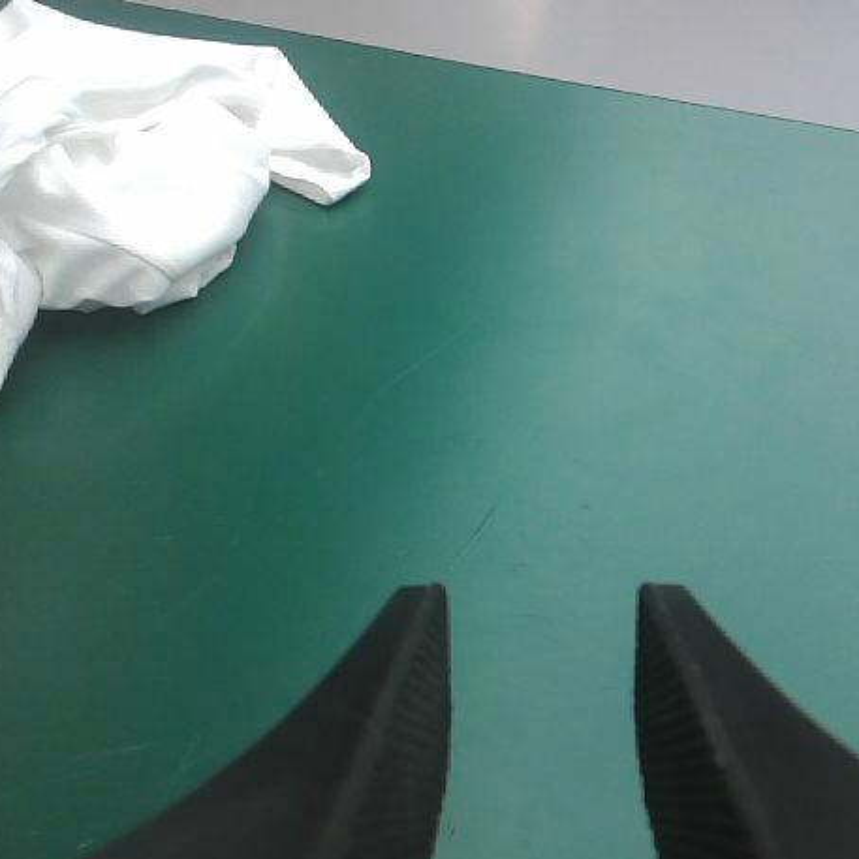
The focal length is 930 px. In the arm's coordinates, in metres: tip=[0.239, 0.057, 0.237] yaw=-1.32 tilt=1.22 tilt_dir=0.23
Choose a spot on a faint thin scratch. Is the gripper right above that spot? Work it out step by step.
Faint thin scratch: at (474, 536)
Where the gripper would land: below the picture
Offset right in the picture ~ -0.010 m
Offset up in the picture ~ 0.153 m
Picture right, in the arm's axes = (cos(yaw), sin(yaw)) = (cos(-1.32), sin(-1.32)) = (0.248, -0.969)
Picture up, in the arm's axes = (-sin(yaw), cos(yaw)) = (0.969, 0.248)
Move = offset right * picture right + offset up * picture up = -0.010 * (0.248, -0.969) + 0.153 * (0.969, 0.248) = (0.146, 0.048) m
Target = tip + move = (0.239, 0.057) + (0.146, 0.048) = (0.385, 0.105) m
Length of the move = sqrt(0.146**2 + 0.048**2) = 0.154 m
Lined up (within 0.02 m)? 0.154 >= 0.02, so no
